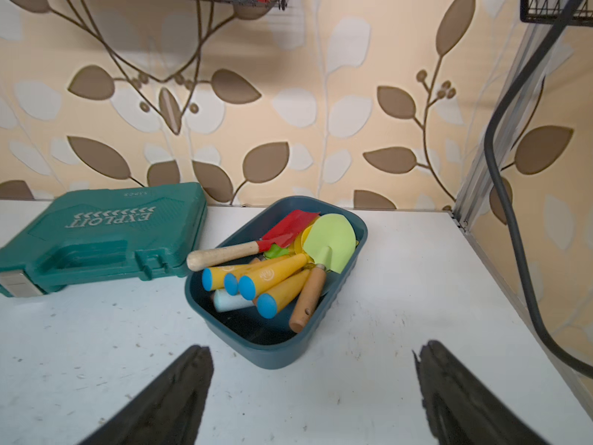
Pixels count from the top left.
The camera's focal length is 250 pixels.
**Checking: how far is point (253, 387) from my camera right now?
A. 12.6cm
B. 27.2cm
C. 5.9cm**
B

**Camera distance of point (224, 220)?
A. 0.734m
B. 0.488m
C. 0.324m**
B

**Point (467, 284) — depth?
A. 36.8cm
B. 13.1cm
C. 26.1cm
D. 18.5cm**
A

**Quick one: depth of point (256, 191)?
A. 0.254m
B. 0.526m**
B

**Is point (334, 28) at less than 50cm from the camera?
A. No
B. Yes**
B

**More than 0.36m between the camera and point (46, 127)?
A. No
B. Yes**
B

